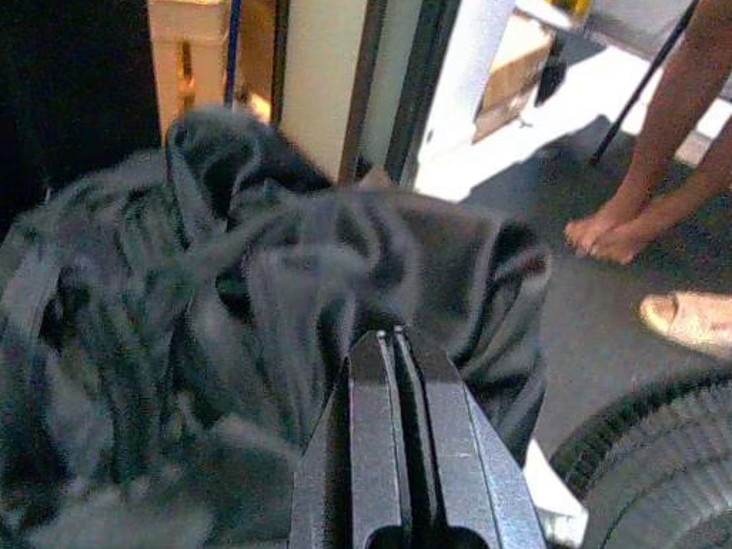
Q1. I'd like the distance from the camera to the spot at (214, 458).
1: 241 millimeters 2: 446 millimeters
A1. 1

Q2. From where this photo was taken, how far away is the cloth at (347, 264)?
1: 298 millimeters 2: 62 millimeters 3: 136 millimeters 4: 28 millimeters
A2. 1

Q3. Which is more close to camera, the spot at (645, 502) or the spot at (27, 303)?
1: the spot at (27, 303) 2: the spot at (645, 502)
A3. 1

